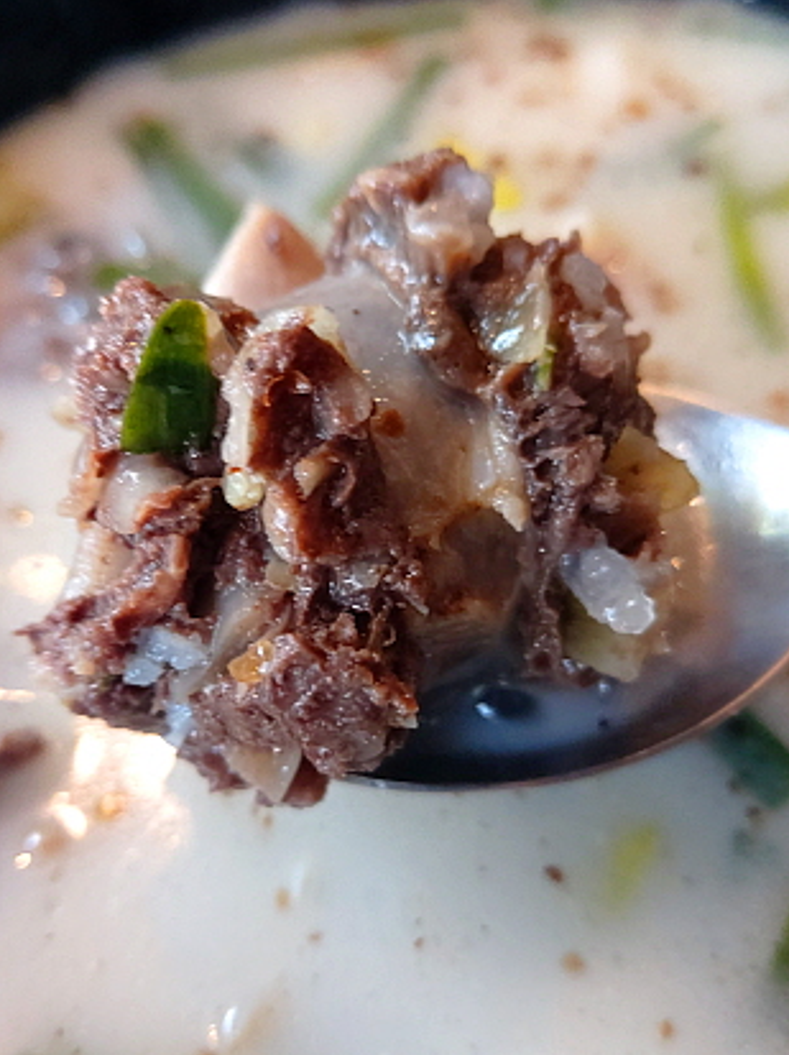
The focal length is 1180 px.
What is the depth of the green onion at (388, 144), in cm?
17.3
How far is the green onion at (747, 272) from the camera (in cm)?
15.7
